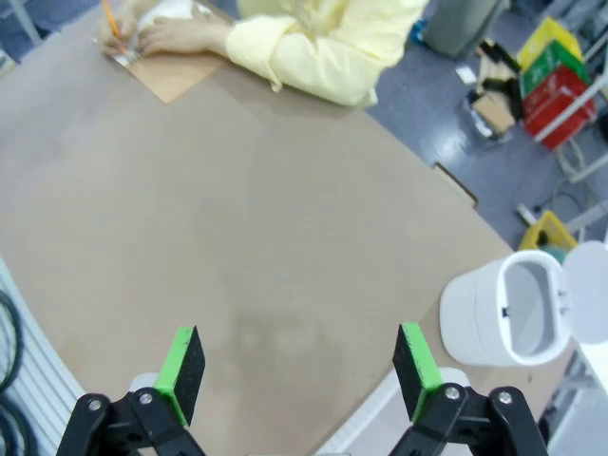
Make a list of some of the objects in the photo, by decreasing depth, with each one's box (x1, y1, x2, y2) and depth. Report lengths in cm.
white paper: [456, 66, 477, 85]; 185.8 cm
yellow crate: [517, 17, 583, 70]; 162.7 cm
gray trash can: [424, 0, 508, 60]; 161.3 cm
green crate: [521, 41, 590, 98]; 152.0 cm
red crate: [523, 65, 596, 149]; 141.5 cm
yellow crate: [518, 210, 578, 252]; 140.2 cm
white trash bin: [440, 242, 608, 367]; 42.1 cm

